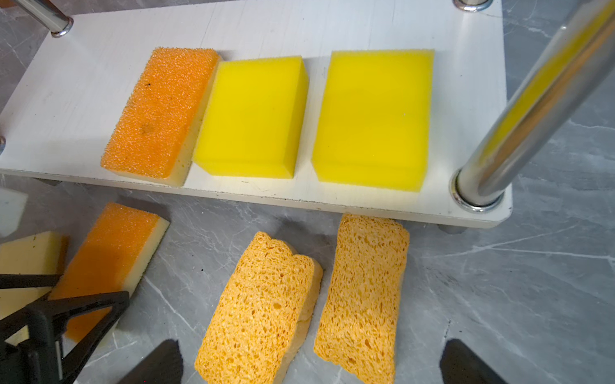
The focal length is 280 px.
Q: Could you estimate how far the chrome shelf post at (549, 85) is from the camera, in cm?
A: Estimated at 8.5 centimeters.
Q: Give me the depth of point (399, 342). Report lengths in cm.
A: Point (399, 342) sits about 21.1 centimeters away.
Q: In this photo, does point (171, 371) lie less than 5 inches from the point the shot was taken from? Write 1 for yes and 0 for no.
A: 1
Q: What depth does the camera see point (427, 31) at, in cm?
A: Roughly 22.4 centimeters from the viewpoint.
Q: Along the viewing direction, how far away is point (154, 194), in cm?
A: 31.5 centimeters from the camera.
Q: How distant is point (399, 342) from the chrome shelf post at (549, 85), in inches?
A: 7.4 inches
